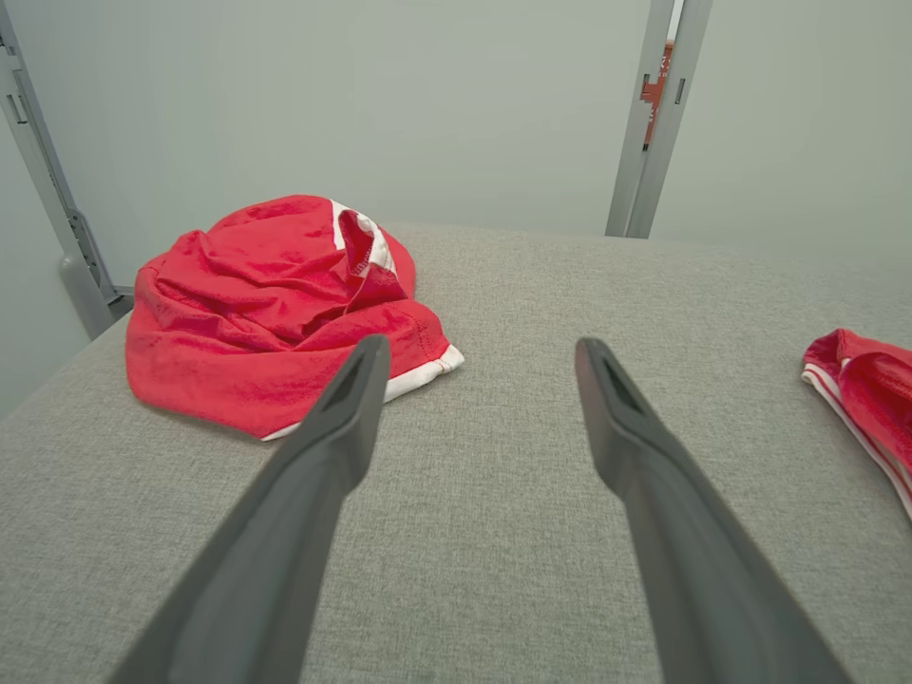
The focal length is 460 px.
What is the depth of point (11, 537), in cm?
19.5
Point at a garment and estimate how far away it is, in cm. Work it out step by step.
Position in the image: (272, 288)
Edges: (127, 368), (414, 271)
Span in the image = √((414 − 127)² + (368 − 271)²) = 303 px
True span ≈ 19.8 cm
Depth = focal length × true span ÷ span in the image = 460 × 19.8 ÷ 303 = 30.1 cm
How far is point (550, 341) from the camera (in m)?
0.310
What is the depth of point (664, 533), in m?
0.065
